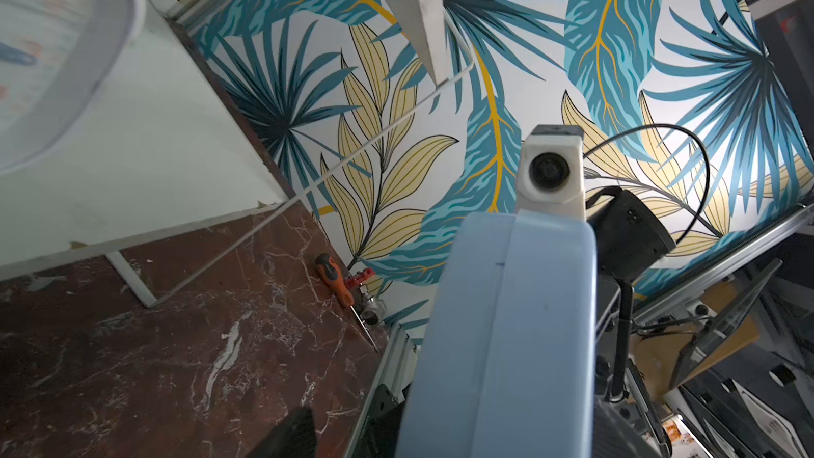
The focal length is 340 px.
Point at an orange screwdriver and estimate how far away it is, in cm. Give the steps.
Pixel: (326, 267)
Opposite edges: (319, 255), (378, 349)
Span in the image = √((378 − 319)² + (349 − 255)²) = 111 px
Actual span ≈ 20.0 cm
Depth = focal length × actual span ÷ span in the image = 340 × 20.0 ÷ 111 = 61.3 cm
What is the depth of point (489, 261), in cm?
8.8
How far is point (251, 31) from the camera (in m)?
0.705
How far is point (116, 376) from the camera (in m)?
0.266
